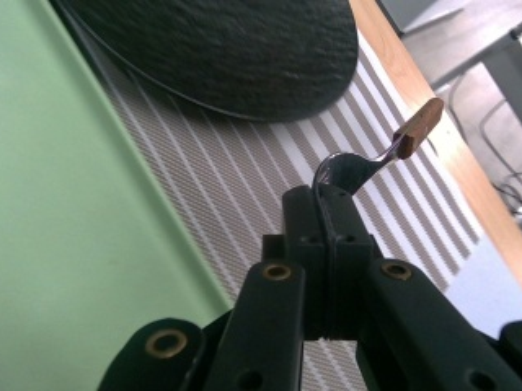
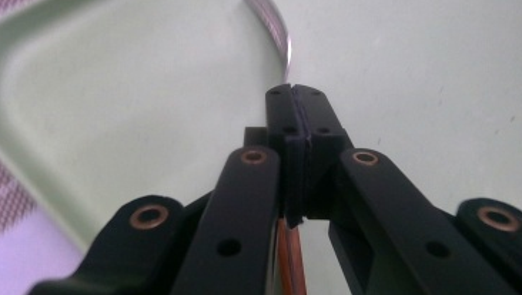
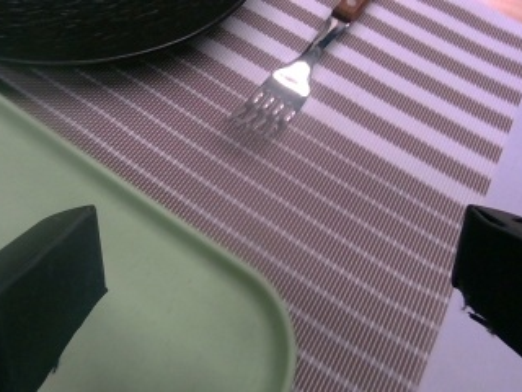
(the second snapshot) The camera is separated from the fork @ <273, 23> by 16.0 cm.
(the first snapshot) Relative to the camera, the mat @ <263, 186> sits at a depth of 20.6 cm.
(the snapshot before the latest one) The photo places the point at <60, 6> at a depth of 13.4 cm.
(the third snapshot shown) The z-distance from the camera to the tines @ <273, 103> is 18.4 cm.
